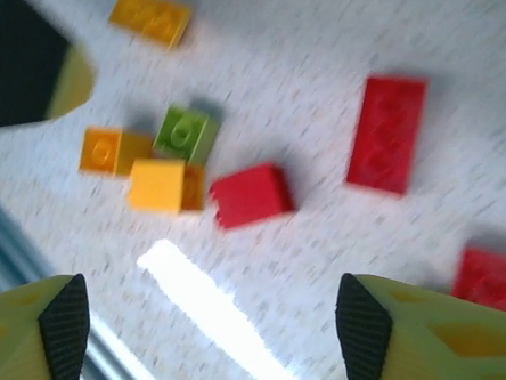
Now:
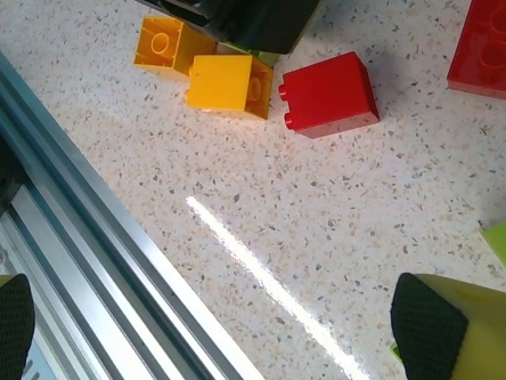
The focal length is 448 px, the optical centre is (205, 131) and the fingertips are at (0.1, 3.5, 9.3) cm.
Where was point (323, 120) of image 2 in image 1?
[247, 222]
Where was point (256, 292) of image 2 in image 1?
[204, 372]
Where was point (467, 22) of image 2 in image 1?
[355, 136]
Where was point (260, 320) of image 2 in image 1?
out of view
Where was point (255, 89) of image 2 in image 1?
[189, 188]
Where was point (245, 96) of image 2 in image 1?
[180, 199]
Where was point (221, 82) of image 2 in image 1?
[158, 186]
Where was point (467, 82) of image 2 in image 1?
[360, 187]
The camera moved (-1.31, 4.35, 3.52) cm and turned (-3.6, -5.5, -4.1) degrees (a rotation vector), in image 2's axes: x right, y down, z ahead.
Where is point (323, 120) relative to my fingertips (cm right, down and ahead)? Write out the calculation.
In image 1: (247, 222)
Lens distortion: small
With the camera's turn undone = (247, 222) rotated by (3.6, 5.5, 4.1) degrees = (285, 198)
Disparity in y = 198 − 120 = 78 px
Pixels from centre = 198 − 131 = 67 px
Depth = (focal length × move down − pixels from centre × move ahead) / disparity = (448 × 4.35 − 67 × 3.52) / 78 = (1948.8 − 235.84) / 78 = 1712.96 / 78 = 22.0 cm
Right of the camera = (x − centre x) × depth / focal length = (323 − 205) × 22.0 / 448 = 5.8 cm
Down from the camera = (y − centre y) × depth / focal length = (120 − 131) × 22.0 / 448 = -0.5 cm
Offset = (right, down, depth) − fingertips = (5.8, -0.5, 22.0) − (0.1, 3.5, 9.3) = (5.7, -4.0, 12.7) cm
If I closed now, would that point be between the fingertips? no
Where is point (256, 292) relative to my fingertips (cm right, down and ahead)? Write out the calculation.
In image 1: (204, 372)
Lens distortion: small
With the camera's turn undone = (204, 372) rotated by (3.6, 5.5, 4.1) degrees = (231, 338)
Disparity in y = 338 − 292 = 46 px
Pixels from centre = 338 − 131 = 207 px
Depth = (focal length × move down − pixels from centre × move ahead) / disparity = (448 × 4.35 − 207 × 3.52) / 46 = (1948.8 − 728.64) / 46 = 1220.16 / 46 = 26.5 cm
Right of the camera = (x − centre x) × depth / focal length = (256 − 205) × 26.5 / 448 = 3.0 cm
Down from the camera = (y − centre y) × depth / focal length = (292 − 131) × 26.5 / 448 = 9.5 cm
Offset = (right, down, depth) − fingertips = (3.0, 9.5, 26.5) − (0.1, 3.5, 9.3) = (2.9, 6.0, 17.2) cm
If I closed now, would that point be between the fingertips? no
